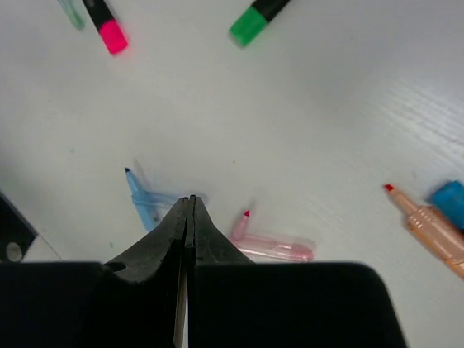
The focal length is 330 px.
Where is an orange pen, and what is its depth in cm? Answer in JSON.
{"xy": [432, 229], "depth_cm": 27.3}
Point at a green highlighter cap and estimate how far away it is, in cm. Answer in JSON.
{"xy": [252, 22], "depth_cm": 32.2}
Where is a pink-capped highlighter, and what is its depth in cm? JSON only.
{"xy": [109, 29], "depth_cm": 39.2}
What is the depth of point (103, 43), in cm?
41.1
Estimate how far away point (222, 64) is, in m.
0.35
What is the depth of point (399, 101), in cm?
29.0
